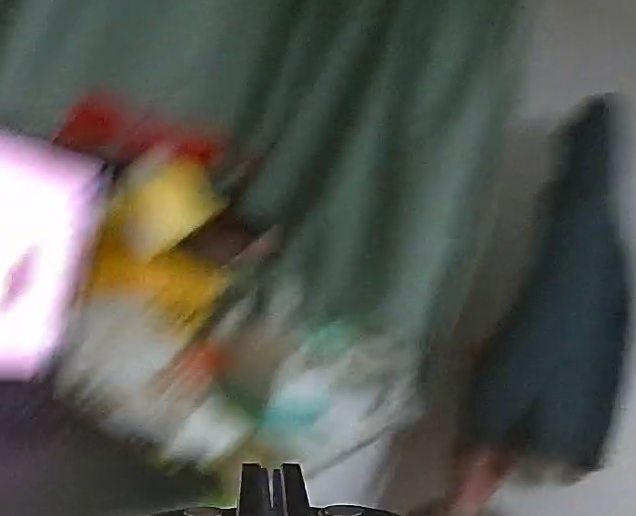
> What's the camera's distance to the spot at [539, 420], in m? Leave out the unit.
1.519
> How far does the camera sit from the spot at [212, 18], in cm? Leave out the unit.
139.4
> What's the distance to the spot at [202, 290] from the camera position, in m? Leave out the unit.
1.151
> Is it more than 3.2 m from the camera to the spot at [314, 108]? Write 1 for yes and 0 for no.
0
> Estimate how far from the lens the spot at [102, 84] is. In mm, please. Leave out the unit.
1172
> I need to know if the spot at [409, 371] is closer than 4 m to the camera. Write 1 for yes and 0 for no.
1
